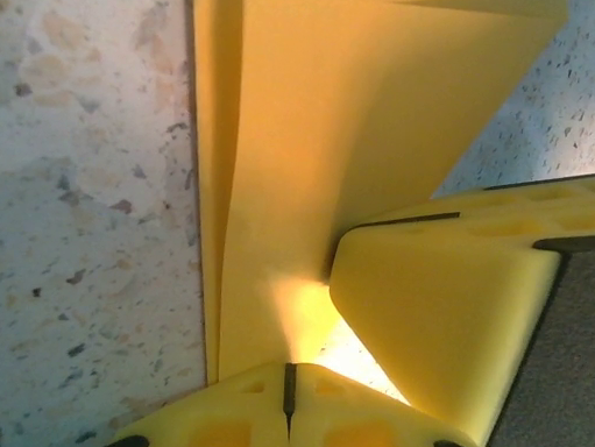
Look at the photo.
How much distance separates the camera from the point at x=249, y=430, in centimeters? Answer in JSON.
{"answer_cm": 6.7}

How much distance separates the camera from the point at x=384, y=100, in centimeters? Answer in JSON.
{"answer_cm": 8.4}

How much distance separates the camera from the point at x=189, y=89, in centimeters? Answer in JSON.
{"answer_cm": 6.1}

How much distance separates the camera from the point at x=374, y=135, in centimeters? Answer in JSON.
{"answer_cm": 8.5}

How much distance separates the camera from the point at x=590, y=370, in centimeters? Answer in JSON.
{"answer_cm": 6.0}

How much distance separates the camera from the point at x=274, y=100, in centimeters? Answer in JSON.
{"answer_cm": 6.9}

